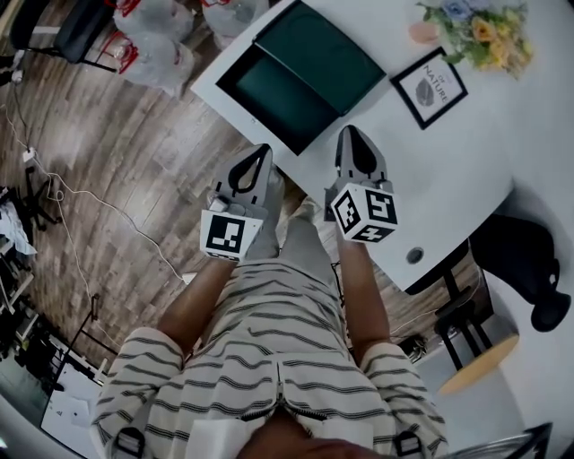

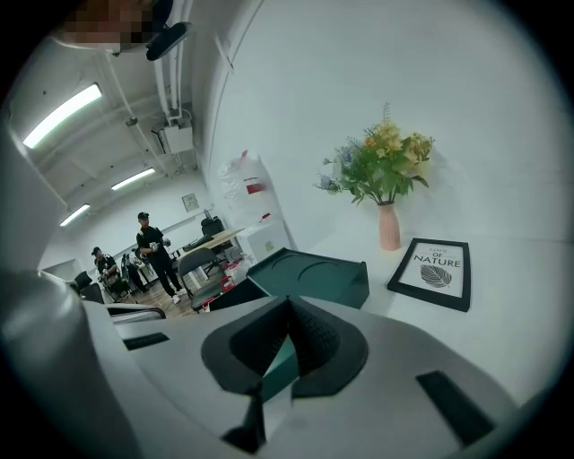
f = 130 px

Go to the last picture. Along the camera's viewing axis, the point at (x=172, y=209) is 12 feet out.
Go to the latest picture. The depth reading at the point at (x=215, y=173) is 7 feet.
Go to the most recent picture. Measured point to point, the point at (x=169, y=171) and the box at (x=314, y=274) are 17 feet apart.
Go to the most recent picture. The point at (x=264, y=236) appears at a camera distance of 3 feet.
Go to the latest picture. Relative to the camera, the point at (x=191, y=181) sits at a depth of 13 feet.
